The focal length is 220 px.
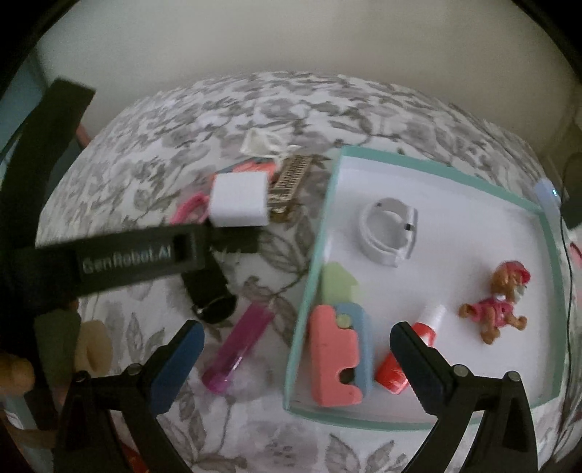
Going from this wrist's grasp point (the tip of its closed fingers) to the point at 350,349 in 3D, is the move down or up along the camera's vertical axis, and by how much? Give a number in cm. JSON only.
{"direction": "down", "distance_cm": 2.3}

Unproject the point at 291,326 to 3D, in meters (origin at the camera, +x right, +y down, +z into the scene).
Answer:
(-0.003, 0.053, 0.165)

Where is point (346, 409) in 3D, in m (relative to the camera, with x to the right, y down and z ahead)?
(0.037, 0.110, 0.131)

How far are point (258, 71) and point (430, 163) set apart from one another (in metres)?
0.489

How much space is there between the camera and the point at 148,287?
0.191 meters

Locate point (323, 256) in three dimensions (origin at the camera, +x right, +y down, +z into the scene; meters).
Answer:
(0.022, 0.000, 0.176)

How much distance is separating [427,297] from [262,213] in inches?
5.72

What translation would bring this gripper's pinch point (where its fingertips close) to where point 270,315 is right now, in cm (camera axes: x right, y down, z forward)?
(-2.0, 0.9, 3.9)

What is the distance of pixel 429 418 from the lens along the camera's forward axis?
115mm

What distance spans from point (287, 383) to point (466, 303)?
151 mm

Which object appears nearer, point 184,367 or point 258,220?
point 184,367

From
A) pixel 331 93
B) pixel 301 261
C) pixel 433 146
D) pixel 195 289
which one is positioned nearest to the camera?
pixel 195 289

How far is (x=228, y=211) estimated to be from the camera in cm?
15.3

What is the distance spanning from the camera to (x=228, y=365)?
0.484 ft

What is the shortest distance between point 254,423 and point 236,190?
17.7cm

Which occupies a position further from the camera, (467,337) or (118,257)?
(467,337)

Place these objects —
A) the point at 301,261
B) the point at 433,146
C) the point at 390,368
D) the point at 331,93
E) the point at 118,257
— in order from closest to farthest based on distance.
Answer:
1. the point at 118,257
2. the point at 390,368
3. the point at 301,261
4. the point at 433,146
5. the point at 331,93

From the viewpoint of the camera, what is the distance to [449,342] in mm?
139

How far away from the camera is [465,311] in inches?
5.42

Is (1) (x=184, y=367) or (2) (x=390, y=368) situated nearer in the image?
(1) (x=184, y=367)

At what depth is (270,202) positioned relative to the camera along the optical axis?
0.197 metres

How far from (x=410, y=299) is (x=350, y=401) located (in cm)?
9.1

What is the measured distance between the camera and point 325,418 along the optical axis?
11.0 cm

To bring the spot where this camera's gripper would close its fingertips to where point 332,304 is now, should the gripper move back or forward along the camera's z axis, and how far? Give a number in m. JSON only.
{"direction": "forward", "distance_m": 0.023}

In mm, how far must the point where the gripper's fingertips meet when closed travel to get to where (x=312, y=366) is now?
37

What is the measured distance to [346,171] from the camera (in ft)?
0.719

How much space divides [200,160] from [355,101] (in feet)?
0.855
